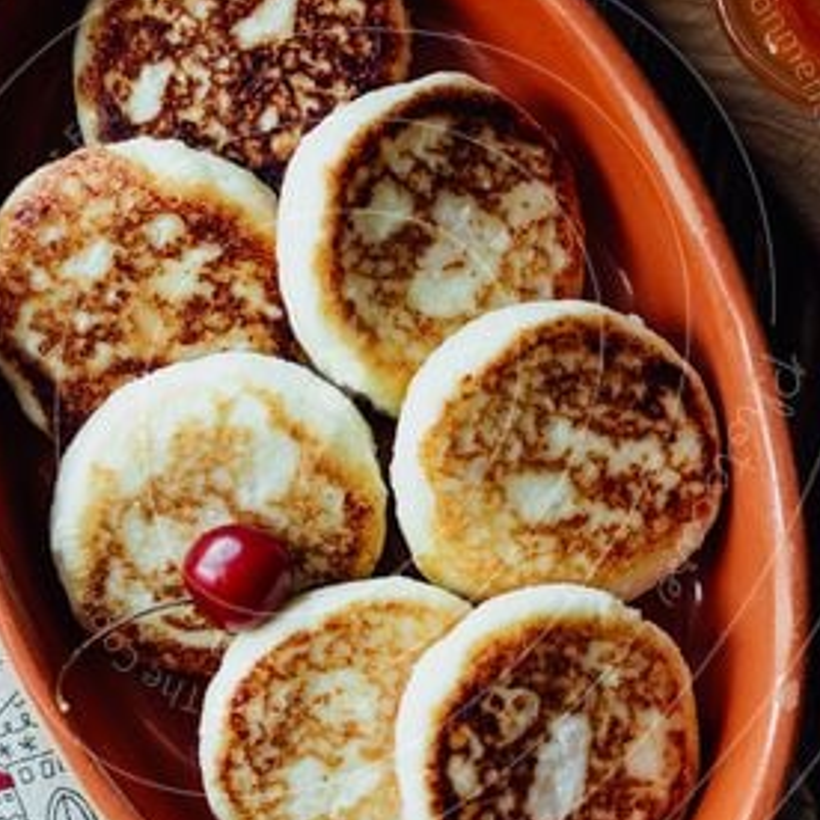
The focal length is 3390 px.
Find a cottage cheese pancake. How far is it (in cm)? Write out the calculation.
Pixel: (420, 227)
Endpoints: (298, 337), (533, 123)
Size in pixels = sqrt((533 - 298)^2 + (337 - 123)^2) = 318 px
Physical size: about 7.0 cm
Depth = focal length * physical size / size in pixels = 3390 * 7.0 / 318 = 74.6 cm
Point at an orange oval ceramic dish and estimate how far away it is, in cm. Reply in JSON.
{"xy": [637, 262], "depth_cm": 76.9}
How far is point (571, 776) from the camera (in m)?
0.749
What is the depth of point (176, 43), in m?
0.758
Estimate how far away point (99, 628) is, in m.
0.756
